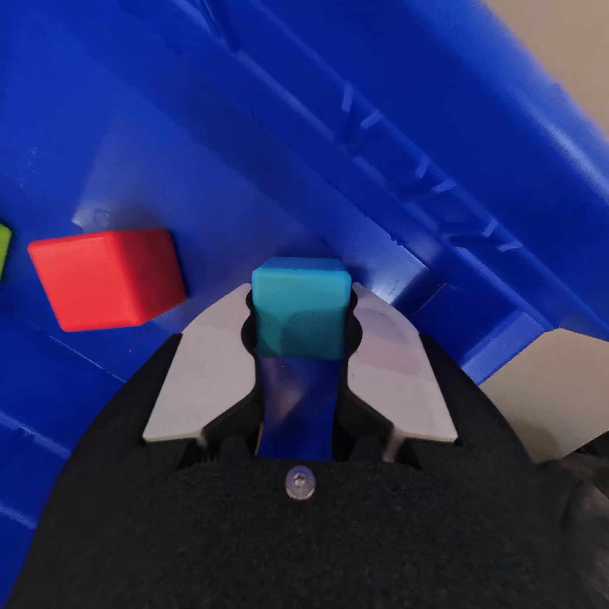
- Need depth of the surface at (58, 290) from the camera. Use mm.
- 112 millimeters
- What's the depth to the surface at (123, 60) (mm)?
- 121 millimeters
- How far does the surface at (326, 438) lie from the point of view of this shot (mm)?
- 155 millimeters
- Can you measure the surface at (58, 290) to the surface at (1, 360) (mm)?
- 82 millimeters
- Which lies at a shorter distance from the camera: the surface at (244, 32) or the surface at (460, 362)?
- The surface at (244, 32)
- Under 300 millimeters from the camera, the surface at (1, 360)? True or false?
- True
- What's the depth to the surface at (230, 95) (mm)?
- 119 millimeters
